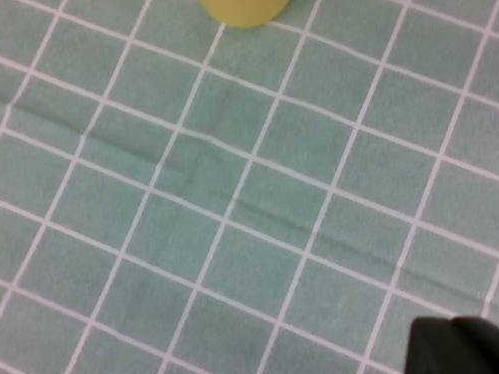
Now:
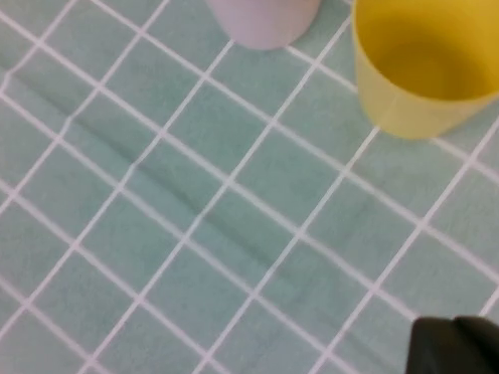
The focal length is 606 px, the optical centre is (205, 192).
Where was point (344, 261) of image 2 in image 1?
[221, 142]
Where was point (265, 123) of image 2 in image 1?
[123, 42]
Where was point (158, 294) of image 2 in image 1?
[62, 212]
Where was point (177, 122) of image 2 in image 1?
[42, 59]
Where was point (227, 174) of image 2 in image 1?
[100, 94]
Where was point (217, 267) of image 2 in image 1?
[111, 175]
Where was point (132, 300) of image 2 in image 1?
[39, 224]
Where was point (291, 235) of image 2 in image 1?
[171, 131]
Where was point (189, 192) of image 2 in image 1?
[70, 117]
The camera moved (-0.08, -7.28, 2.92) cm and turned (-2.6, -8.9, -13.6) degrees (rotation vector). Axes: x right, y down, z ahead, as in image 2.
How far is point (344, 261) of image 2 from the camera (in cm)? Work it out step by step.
Same point in image 1: (221, 142)
Lens distortion: small
Corrected for the turn = (221, 142) rotated by (2.6, 8.9, 13.6) degrees = (331, 130)
Disparity in y = 130 - 261 = -131 px
Pixels from centre = 130 - 192 = -62 px
Depth = (focal length × move down - pixels from centre × move ahead) / disparity = (606 × (-7.28) - (-62) × 2.92) / (-131) = (-4411.68 - (-181.04)) / (-131) = -4230.64 / (-131) = 32.3 cm
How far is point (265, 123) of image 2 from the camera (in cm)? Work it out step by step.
Same point in image 1: (123, 42)
Lens distortion: small
Corrected for the turn = (123, 42) rotated by (2.6, 8.9, 13.6) degrees = (257, 9)
Disparity in y = 9 - 123 = -114 px
Pixels from centre = 9 - 192 = -183 px
Depth = (focal length × move down - pixels from centre × move ahead) / disparity = (606 × (-7.28) - (-183) × 2.92) / (-114) = (-4411.68 - (-534.36)) / (-114) = -3877.32 / (-114) = 34.0 cm
